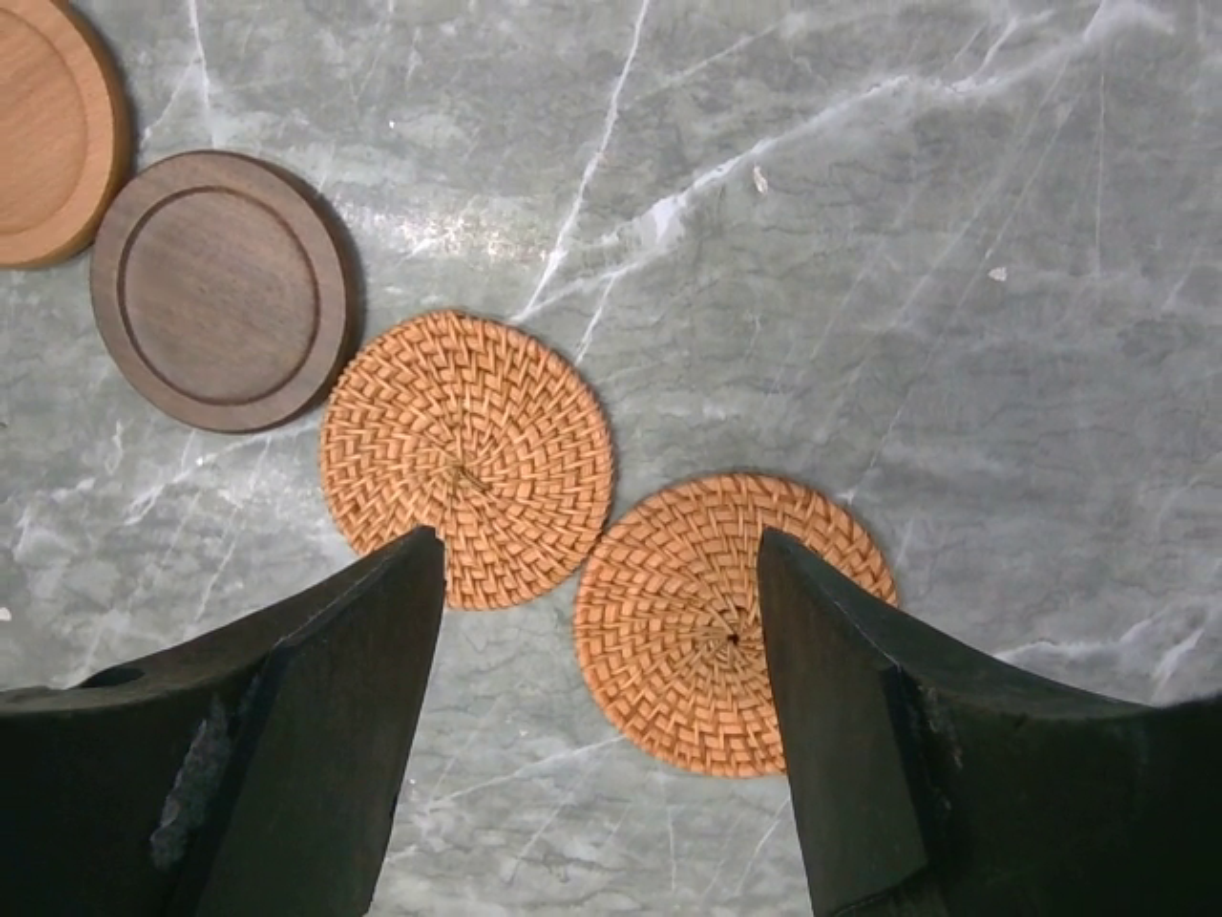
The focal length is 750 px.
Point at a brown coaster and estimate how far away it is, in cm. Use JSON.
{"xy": [669, 635], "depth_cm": 25.0}
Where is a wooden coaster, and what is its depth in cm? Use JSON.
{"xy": [222, 277], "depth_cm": 24.0}
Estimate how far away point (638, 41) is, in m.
0.22
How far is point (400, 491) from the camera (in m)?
0.25
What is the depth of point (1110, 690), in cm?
24.6
